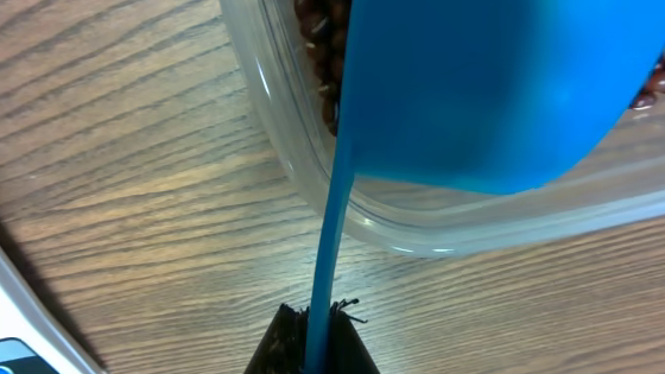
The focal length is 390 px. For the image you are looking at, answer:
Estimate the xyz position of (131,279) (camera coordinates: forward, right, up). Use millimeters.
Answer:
(190, -102, -47)

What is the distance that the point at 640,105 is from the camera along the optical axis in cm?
15.4

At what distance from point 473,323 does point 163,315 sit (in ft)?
0.54

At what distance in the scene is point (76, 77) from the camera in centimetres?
14.9

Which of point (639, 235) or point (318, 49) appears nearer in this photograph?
point (318, 49)

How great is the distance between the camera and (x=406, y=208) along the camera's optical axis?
0.18 m

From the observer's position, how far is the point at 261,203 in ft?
0.57

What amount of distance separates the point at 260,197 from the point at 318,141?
37 mm

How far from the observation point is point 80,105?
15.3cm

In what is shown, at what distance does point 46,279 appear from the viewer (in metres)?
0.19

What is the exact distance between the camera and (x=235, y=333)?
20.7 centimetres

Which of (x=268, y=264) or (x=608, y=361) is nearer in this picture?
(x=268, y=264)

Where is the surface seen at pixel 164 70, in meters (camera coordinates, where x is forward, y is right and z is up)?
(0.149, -0.066, 0.046)

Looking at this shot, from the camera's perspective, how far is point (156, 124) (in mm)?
158

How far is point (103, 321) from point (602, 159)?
257 mm

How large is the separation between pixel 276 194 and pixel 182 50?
70 mm

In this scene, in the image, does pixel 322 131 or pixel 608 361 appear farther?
pixel 608 361

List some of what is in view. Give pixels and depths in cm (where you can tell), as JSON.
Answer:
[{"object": "tub", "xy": [301, 179], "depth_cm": 17.0}, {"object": "blue scoop", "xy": [504, 83]}]
